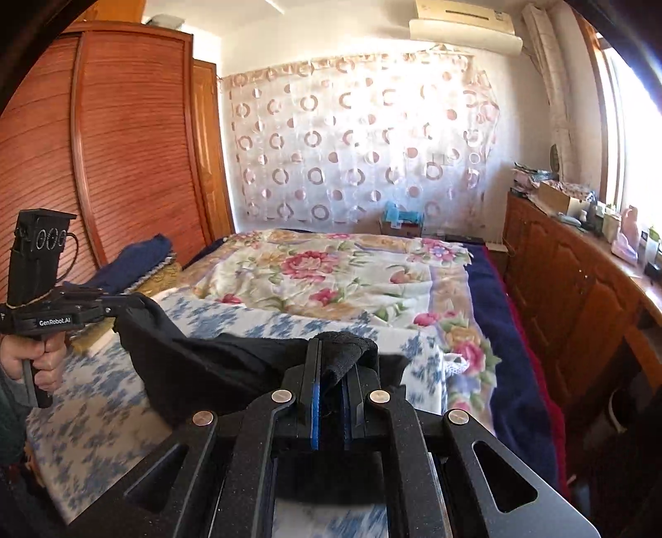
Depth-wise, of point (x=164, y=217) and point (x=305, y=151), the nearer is point (x=164, y=217).
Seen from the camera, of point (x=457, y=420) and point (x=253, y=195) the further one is point (x=253, y=195).
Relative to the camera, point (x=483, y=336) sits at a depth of 68.0 cm.
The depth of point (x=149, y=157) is 82.8 cm.
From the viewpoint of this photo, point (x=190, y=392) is 14.3 cm away.
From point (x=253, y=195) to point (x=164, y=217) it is 117.9 cm.
